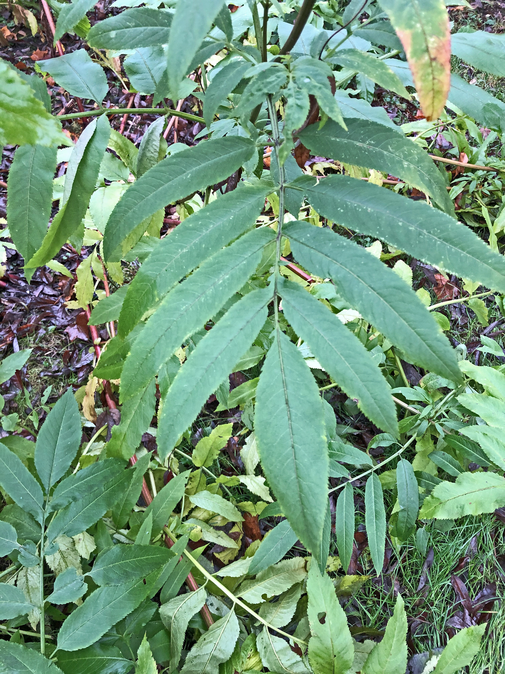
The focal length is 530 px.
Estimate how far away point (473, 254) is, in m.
0.282
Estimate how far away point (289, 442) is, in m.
0.262
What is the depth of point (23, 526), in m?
0.429
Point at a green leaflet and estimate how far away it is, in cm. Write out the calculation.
Location: (293, 439)
Opposite edges: (277, 332), (313, 553)
Apparent span = sqrt((313 - 277)**2 + (553 - 332)**2) = 224 px
True span ~ 11.0 cm
Depth = focal length * true span / apparent span = 530 * 11.0 / 224 = 26.0 cm
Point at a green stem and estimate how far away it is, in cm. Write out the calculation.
Location: (133, 112)
Opposite edges: (54, 116), (202, 117)
Apparent span = sqrt((202 - 54)**2 + (117 - 116)**2) = 148 px
True span ~ 11.6 cm
Depth = focal length * true span / apparent span = 530 * 11.6 / 148 = 41.5 cm
